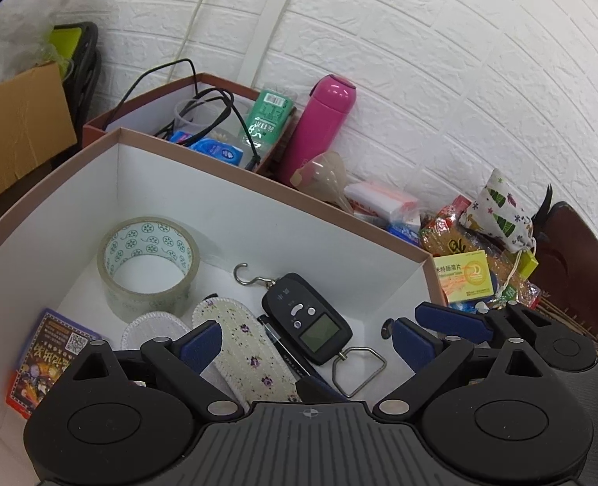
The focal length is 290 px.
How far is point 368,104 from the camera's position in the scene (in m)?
0.445

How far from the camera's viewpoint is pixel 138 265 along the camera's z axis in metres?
0.259

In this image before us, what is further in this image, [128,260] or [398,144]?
[398,144]

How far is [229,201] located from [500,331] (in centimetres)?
22.3

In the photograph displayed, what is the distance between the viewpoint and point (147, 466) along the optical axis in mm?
37

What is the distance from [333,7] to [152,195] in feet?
1.304

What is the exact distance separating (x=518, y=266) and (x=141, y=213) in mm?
556

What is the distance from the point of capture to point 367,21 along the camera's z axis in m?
0.359

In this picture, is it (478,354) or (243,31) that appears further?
(243,31)

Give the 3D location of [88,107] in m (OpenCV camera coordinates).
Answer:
(-0.430, -0.280, 0.431)

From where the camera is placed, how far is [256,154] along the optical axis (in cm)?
35.9

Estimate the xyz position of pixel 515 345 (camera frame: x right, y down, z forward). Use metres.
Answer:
(0.075, 0.035, 0.076)

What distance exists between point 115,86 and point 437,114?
2.123ft

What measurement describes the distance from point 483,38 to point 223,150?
18.10 inches

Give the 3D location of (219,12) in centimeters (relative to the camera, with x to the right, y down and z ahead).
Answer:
(-14.1, -40.2, 37.5)

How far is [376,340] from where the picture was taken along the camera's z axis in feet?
0.904

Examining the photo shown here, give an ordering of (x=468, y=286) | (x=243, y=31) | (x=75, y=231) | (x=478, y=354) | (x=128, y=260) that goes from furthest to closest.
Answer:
1. (x=243, y=31)
2. (x=468, y=286)
3. (x=128, y=260)
4. (x=75, y=231)
5. (x=478, y=354)

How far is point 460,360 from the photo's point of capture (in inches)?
2.94

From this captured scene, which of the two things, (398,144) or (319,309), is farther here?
(398,144)

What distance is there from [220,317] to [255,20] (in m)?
0.461

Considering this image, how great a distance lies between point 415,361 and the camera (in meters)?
0.106

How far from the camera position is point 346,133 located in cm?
48.3

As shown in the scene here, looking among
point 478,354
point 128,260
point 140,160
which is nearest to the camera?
point 478,354
